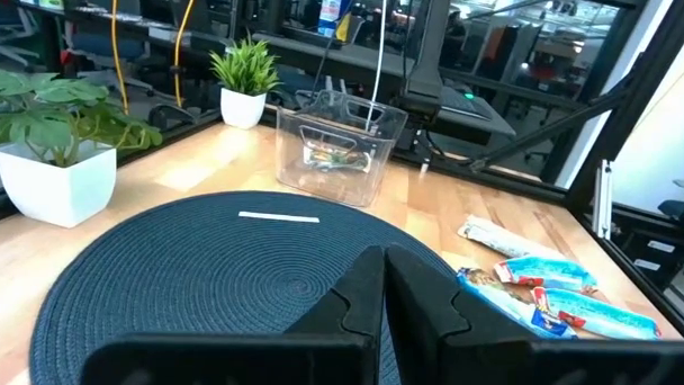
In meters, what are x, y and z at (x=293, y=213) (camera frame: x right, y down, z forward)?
(-0.063, 0.027, 0.465)

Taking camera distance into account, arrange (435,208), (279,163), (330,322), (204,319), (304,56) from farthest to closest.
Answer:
(304,56), (435,208), (279,163), (204,319), (330,322)

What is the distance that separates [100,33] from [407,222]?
2.343 metres

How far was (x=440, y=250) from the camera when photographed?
46.7 cm

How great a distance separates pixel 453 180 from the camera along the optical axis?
0.732 metres

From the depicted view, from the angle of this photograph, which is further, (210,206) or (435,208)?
(435,208)

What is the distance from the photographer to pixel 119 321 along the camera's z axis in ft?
0.839

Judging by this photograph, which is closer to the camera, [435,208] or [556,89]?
[435,208]

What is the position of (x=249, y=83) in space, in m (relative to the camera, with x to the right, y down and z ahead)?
(-0.178, -0.207, 0.695)

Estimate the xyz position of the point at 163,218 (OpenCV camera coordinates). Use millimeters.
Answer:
(-190, 28, 385)

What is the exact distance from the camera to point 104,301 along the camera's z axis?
0.880 feet

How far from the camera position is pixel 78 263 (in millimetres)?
294

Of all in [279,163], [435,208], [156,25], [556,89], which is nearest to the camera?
[279,163]

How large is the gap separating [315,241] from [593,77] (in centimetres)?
411.4

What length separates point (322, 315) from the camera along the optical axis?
6.3 centimetres

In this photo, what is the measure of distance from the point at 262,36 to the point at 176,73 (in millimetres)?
1141

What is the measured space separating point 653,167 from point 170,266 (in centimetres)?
345.2

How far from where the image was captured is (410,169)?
727 millimetres

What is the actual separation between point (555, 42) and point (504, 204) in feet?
11.643

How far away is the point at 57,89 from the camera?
297 millimetres

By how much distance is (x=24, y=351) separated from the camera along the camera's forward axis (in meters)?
0.221

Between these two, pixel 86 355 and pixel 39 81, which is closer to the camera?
pixel 86 355

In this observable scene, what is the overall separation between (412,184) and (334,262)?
12.43 inches
